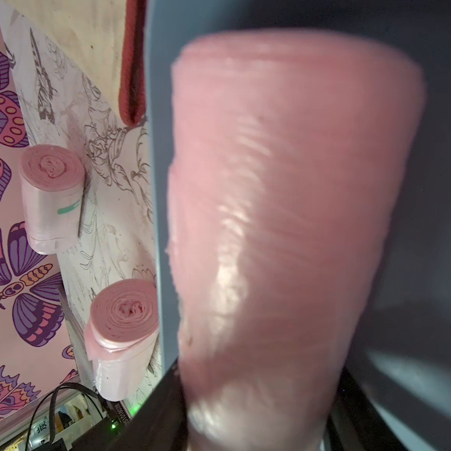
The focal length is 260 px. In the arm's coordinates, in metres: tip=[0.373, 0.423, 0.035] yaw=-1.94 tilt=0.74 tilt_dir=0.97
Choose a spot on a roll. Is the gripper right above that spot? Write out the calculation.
Roll: pixel (52, 169)
Going straight down, the gripper lands at: (258, 369)
Offset right in the image ≈ -0.232 m
Offset up in the image ≈ 0.050 m
Image right, in the arm's axes = (cos(yaw), sin(yaw)) = (cos(-1.94), sin(-1.94)) = (-0.361, -0.933)
Image up, in the arm's axes = (-sin(yaw), cos(yaw)) = (0.933, -0.361)
Move = offset right * image right + offset up * image up = -0.232 * (-0.361, -0.933) + 0.050 * (0.933, -0.361) = (0.130, 0.198) m
Goal = tip + move = (0.373, 0.423) + (0.130, 0.198) = (0.503, 0.621) m
Length of the move = sqrt(0.130^2 + 0.198^2) = 0.237 m
Lined up (within 0.02 m)? 0.237 >= 0.02, so no
